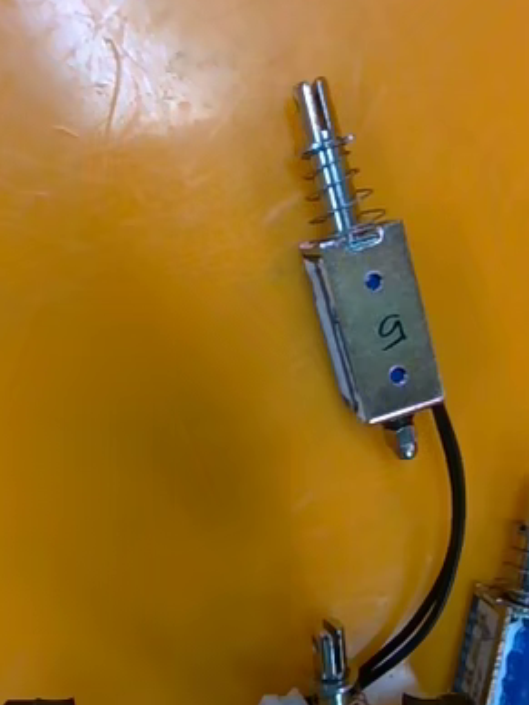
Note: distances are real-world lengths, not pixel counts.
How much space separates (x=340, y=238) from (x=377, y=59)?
0.03 m

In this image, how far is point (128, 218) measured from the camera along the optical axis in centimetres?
11.5

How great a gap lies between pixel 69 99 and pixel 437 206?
0.06m

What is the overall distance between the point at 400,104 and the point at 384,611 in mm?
92

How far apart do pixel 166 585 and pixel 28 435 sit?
0.121 feet

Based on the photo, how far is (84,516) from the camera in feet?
0.40

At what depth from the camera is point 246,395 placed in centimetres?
12.4

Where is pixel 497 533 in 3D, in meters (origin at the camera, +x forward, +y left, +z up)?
(0.136, -0.044, -0.035)

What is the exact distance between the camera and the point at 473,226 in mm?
125

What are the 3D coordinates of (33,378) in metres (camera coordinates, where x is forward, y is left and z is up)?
(0.117, 0.038, -0.004)

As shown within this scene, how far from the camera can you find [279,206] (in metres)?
0.12

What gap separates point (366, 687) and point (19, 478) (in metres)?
0.08

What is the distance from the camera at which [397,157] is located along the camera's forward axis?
0.395 feet

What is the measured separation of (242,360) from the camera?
0.402ft

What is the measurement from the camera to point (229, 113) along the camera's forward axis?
4.53 inches

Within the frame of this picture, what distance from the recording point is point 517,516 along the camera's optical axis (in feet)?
0.45

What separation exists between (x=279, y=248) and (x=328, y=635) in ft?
0.23

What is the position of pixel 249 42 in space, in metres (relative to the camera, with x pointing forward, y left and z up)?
(0.114, 0.002, 0.048)
